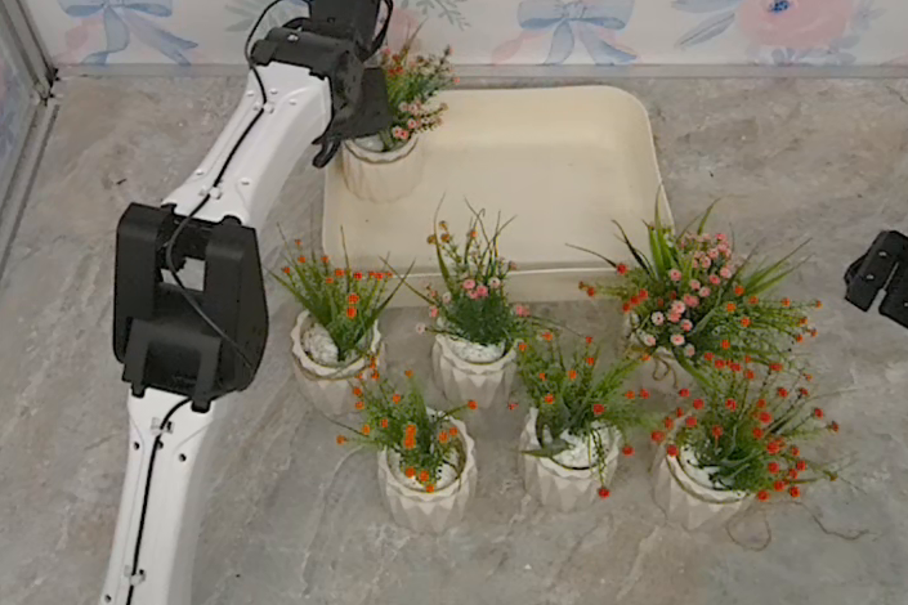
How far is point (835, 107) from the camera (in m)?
1.209
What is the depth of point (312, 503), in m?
0.889
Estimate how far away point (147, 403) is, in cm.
65.7
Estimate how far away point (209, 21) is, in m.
1.211
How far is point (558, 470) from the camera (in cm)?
83.3
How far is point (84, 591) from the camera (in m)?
0.837
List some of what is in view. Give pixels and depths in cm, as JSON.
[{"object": "large pink gypsophila pot", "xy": [688, 297], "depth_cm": 85.1}, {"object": "red gypsophila pot", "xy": [742, 431], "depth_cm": 77.5}, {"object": "pink gypsophila pot", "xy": [472, 314], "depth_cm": 88.4}]
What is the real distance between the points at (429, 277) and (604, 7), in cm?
47.4
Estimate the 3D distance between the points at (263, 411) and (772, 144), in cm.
67.3
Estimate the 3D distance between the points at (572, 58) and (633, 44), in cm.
8.0
